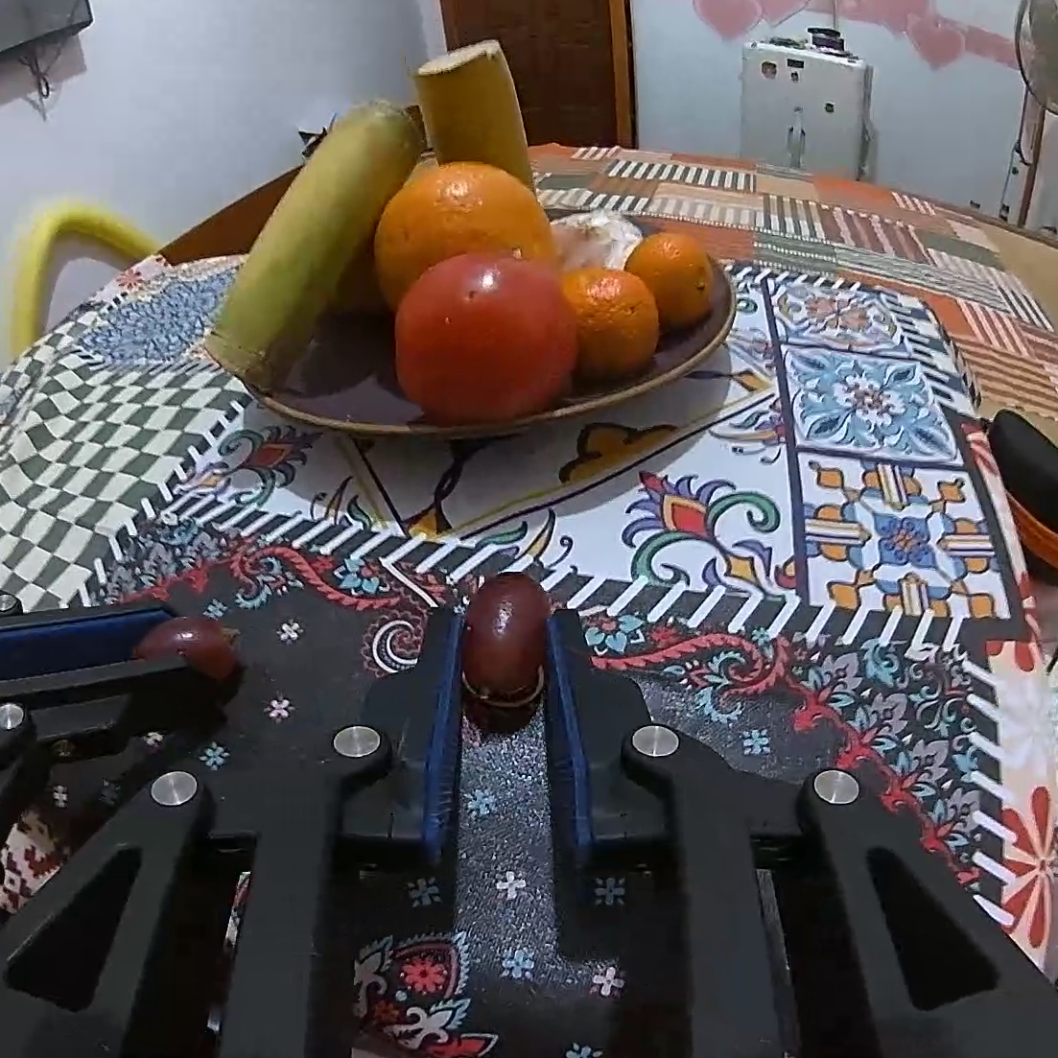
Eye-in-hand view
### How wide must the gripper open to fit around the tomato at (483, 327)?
4.7 cm.

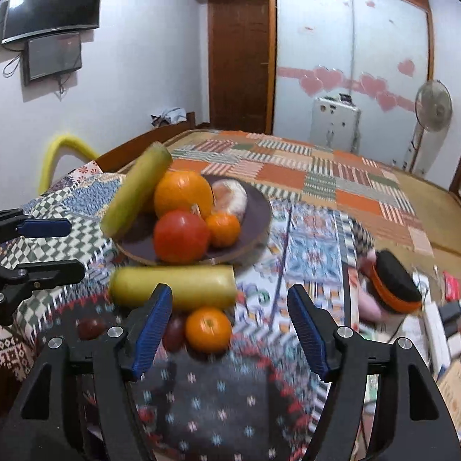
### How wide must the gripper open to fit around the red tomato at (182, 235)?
4.8 cm.

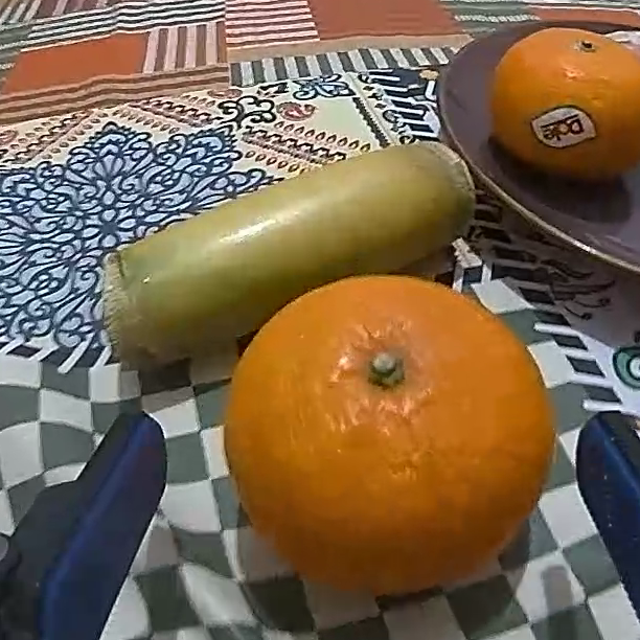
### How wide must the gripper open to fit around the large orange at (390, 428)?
6.0 cm.

